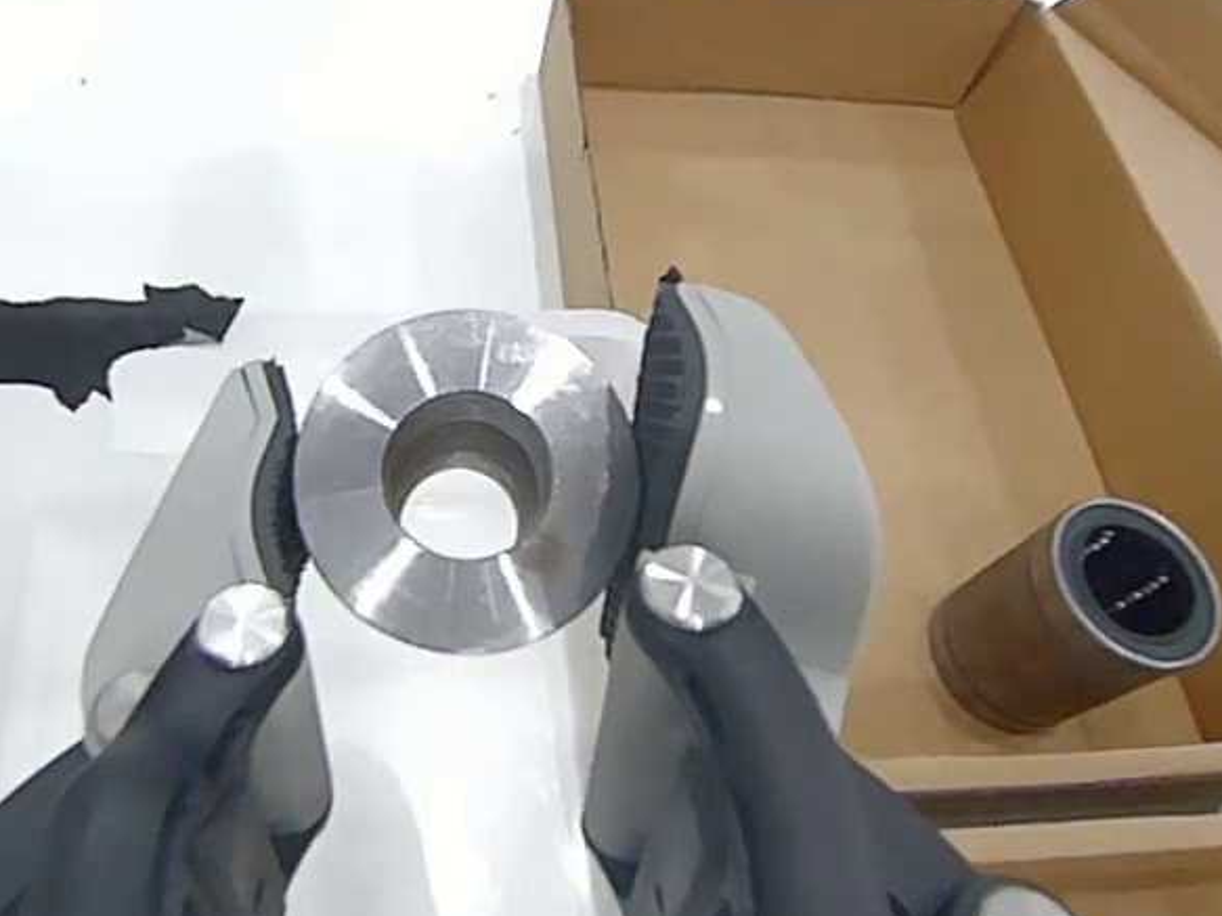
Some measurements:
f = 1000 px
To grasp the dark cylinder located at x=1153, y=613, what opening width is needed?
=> 5.1 cm
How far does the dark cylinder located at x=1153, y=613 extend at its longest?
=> 8.5 cm
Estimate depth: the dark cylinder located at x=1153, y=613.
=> 28.0 cm
